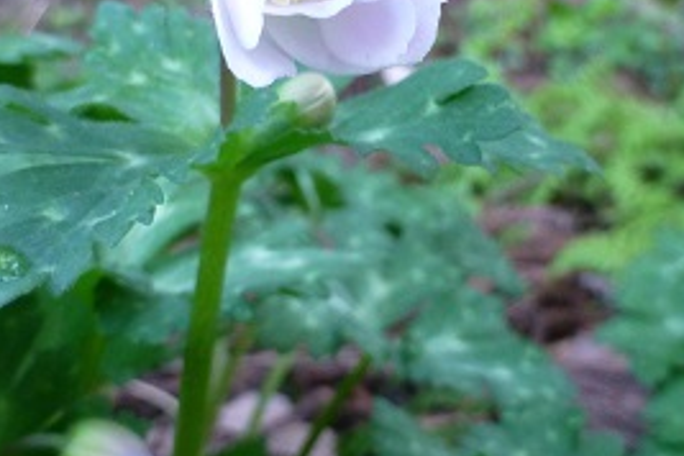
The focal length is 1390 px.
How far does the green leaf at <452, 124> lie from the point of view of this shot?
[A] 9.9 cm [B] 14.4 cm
[B] 14.4 cm
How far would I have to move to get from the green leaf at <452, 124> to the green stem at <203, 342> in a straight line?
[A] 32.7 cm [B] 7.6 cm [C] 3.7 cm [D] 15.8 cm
[C] 3.7 cm
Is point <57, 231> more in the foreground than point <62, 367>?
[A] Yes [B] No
[A] Yes
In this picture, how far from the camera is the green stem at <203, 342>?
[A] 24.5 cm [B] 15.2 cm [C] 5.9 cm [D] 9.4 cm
[B] 15.2 cm
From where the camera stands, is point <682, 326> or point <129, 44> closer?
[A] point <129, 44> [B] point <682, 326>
[A] point <129, 44>
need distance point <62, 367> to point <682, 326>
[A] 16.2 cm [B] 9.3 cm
[B] 9.3 cm
